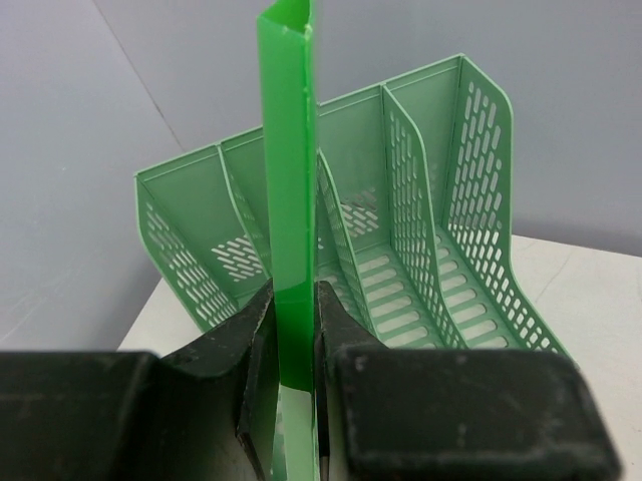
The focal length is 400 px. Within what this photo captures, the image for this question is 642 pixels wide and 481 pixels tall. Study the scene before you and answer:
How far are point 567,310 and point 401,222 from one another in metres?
0.23

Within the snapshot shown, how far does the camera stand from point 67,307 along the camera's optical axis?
0.52 m

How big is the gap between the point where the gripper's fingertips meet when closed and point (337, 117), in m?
0.25

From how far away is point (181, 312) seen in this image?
1.941 feet

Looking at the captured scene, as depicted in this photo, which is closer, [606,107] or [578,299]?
[606,107]

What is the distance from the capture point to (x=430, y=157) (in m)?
0.43

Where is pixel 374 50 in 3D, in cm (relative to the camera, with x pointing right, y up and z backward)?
(6.3, 20.1, -40.5)

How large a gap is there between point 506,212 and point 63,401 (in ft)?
1.34

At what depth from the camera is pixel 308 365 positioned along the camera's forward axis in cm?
10.9

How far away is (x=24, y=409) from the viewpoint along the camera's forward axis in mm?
31

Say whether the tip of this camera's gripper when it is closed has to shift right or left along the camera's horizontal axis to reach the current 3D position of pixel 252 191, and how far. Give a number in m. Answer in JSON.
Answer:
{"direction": "left", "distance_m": 0.056}

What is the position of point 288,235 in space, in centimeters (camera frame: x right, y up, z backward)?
(-0.6, 0.2, -9.1)

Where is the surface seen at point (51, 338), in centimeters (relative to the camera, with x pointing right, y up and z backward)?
(-34.0, -12.2, -50.6)

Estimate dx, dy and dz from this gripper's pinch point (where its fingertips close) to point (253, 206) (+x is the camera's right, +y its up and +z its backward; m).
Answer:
(-0.057, 0.056, -0.258)

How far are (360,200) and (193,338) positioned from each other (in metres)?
0.31

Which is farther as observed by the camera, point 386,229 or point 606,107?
point 386,229

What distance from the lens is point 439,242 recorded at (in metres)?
0.54

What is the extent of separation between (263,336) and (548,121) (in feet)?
1.40

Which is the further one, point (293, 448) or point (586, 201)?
point (586, 201)

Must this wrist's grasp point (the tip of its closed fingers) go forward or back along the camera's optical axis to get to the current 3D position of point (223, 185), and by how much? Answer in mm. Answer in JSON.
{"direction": "forward", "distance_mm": 237}

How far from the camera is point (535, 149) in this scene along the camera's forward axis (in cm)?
43.6

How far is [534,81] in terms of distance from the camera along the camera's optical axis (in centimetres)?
37.4

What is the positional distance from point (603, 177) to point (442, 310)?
0.755ft

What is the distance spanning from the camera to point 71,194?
49.3 cm

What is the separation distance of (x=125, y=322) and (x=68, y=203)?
216 millimetres

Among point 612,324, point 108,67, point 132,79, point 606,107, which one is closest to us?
point 606,107

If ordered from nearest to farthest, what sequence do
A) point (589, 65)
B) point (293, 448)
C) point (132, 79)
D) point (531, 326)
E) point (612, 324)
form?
point (293, 448)
point (589, 65)
point (531, 326)
point (612, 324)
point (132, 79)
